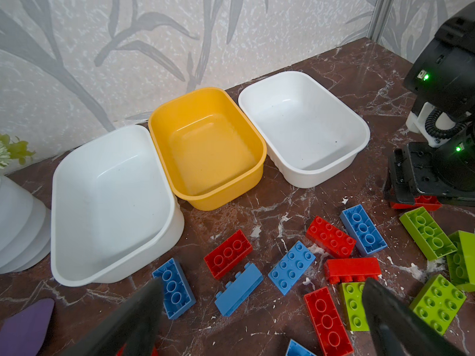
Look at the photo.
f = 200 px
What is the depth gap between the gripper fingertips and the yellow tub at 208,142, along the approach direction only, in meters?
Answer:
about 0.354m
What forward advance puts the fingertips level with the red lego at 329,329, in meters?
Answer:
about 0.073m
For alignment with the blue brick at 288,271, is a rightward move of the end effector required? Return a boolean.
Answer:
true
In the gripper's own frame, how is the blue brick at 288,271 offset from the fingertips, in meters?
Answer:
0.037m right, 0.140m down, 0.126m forward
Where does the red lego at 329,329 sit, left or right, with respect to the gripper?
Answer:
right
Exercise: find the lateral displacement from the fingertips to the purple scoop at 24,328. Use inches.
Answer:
12.1in left
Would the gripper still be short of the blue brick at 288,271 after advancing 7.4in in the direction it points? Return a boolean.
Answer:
false
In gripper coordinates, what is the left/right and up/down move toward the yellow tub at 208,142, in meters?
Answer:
0.109m left, 0.043m down
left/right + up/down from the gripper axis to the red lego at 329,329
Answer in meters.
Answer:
0.081m right, 0.168m down
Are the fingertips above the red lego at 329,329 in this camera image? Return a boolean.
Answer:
true
